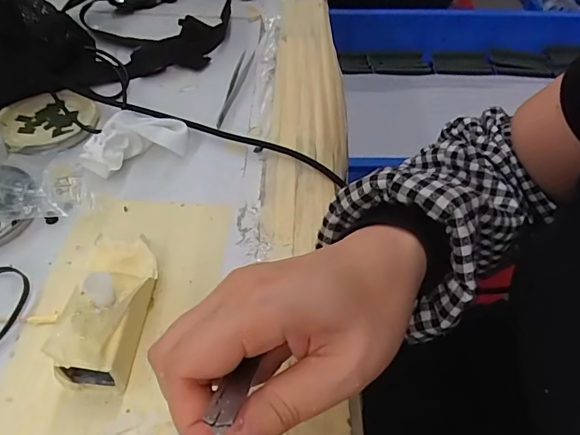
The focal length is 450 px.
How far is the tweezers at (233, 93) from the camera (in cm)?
43.2
